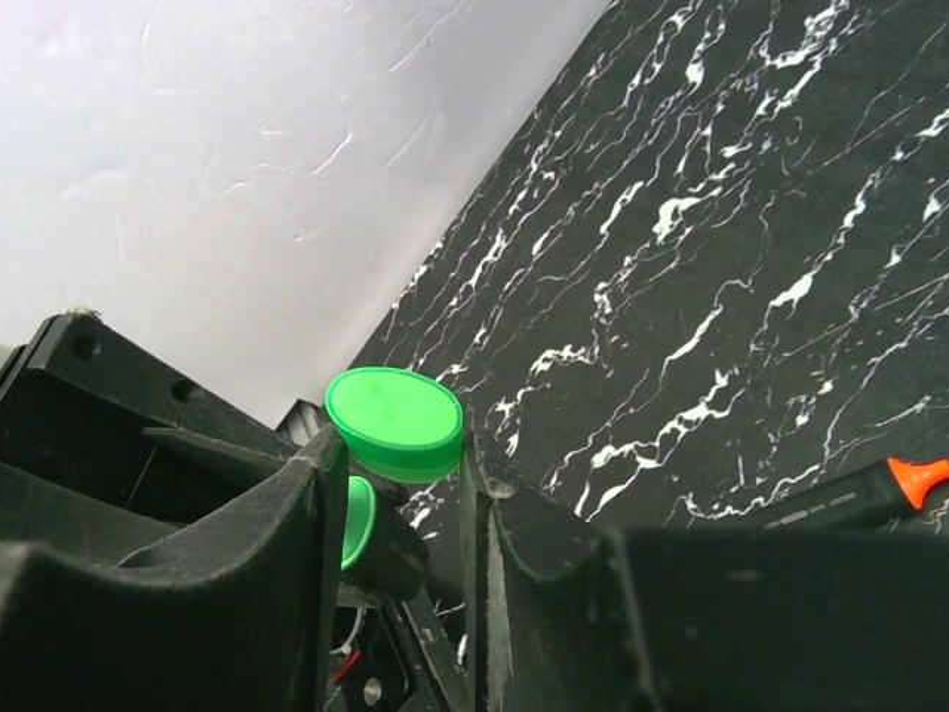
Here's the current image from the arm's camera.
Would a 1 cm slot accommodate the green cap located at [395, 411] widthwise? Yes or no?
no
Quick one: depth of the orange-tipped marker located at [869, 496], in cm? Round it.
roughly 31 cm
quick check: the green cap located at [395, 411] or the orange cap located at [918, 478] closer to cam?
the green cap
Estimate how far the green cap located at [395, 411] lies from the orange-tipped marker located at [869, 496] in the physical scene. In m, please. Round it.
roughly 0.30 m
